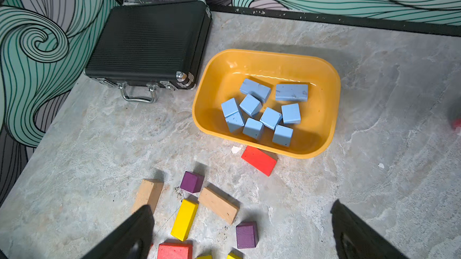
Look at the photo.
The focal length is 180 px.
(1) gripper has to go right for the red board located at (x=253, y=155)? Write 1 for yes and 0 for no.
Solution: 1
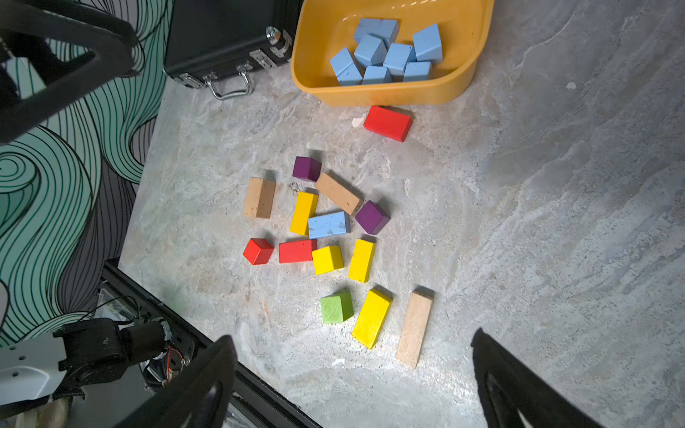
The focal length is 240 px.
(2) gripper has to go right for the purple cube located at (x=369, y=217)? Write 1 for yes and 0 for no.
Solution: 1
